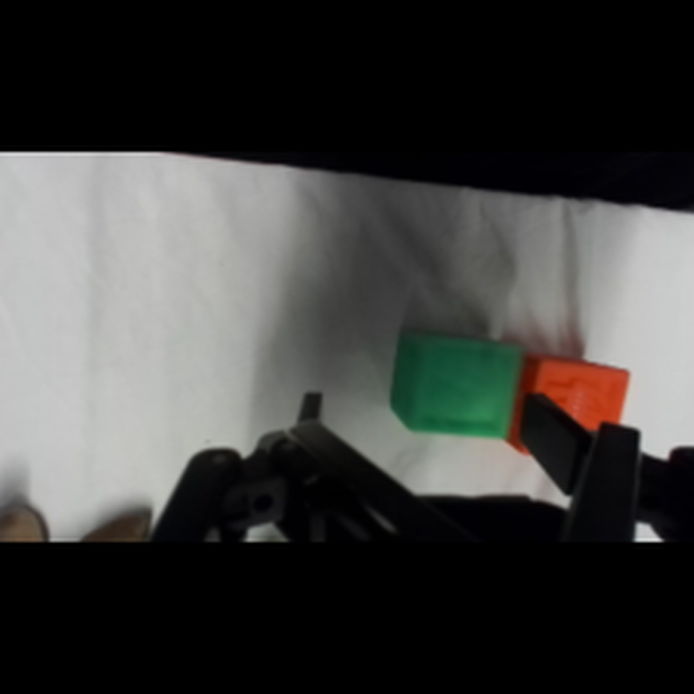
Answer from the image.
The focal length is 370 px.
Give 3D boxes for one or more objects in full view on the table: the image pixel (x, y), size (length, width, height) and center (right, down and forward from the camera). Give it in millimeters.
- green cube: [441, 385]; [67, 56, 41]; [64, 22, 235] mm

